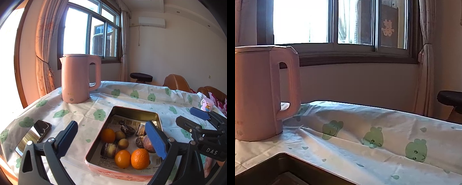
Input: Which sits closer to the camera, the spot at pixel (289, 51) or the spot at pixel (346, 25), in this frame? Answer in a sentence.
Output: Looking at the spot at pixel (289, 51) and the spot at pixel (346, 25), the camera sits closer to the spot at pixel (289, 51).
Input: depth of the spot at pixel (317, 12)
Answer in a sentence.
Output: Looking through the camera, the spot at pixel (317, 12) is about 1.46 m away.
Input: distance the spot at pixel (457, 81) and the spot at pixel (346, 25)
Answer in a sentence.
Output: The distance separating the spot at pixel (457, 81) and the spot at pixel (346, 25) is roughly 1.52 m.
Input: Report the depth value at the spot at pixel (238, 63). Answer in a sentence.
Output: Measured from the camera, the spot at pixel (238, 63) is 0.39 m away.
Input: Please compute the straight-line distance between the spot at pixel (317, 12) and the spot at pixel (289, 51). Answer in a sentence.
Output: The distance separating the spot at pixel (317, 12) and the spot at pixel (289, 51) is roughly 1.18 m.
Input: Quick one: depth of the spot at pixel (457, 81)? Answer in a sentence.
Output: Looking through the camera, the spot at pixel (457, 81) is about 2.26 m away.
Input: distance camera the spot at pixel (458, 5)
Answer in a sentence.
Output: In this image, the depth of the spot at pixel (458, 5) is roughly 2.12 m.
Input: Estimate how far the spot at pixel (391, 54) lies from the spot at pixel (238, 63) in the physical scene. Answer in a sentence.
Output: The direct distance between the spot at pixel (238, 63) and the spot at pixel (391, 54) works out to 1.84 m.
